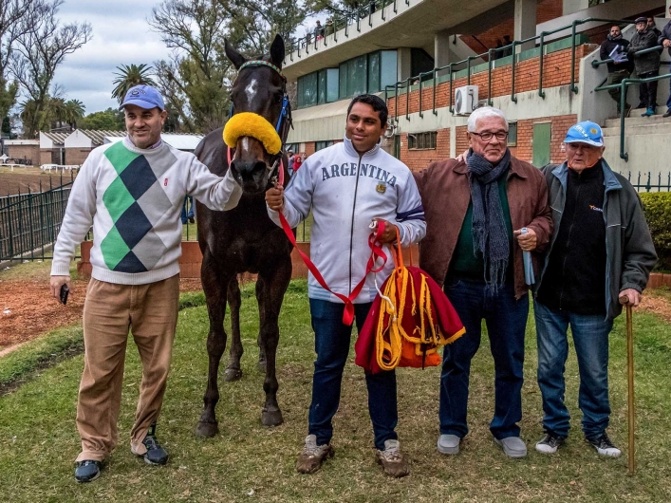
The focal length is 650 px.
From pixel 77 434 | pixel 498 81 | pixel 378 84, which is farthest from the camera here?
pixel 378 84

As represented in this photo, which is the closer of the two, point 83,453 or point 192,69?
point 83,453

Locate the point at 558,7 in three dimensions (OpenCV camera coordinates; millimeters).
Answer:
(7962, -8724, 23275)

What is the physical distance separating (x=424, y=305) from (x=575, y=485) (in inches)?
54.0

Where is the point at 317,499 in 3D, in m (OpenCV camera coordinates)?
(-0.10, 1.37, 3.58)

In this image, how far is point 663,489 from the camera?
3.67 meters

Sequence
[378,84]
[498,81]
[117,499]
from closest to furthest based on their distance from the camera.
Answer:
1. [117,499]
2. [498,81]
3. [378,84]

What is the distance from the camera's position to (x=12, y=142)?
65.4 metres

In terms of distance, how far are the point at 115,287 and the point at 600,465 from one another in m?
3.08

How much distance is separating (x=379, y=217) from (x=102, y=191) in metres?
1.58

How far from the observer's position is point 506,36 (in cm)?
2344

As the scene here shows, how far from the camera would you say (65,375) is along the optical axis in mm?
5761

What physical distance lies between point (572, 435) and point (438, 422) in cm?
91

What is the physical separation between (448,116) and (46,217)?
504 inches

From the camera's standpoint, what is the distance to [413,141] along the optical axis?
2453 cm

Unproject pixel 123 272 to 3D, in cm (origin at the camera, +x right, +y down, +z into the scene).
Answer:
(-120, 12, 370)

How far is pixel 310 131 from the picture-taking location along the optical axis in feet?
116

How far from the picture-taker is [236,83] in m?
3.98

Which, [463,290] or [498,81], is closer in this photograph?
[463,290]

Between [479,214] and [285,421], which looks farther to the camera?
[285,421]

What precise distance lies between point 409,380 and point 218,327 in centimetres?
187

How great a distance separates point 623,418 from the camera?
4.73 meters

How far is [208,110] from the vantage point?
169ft
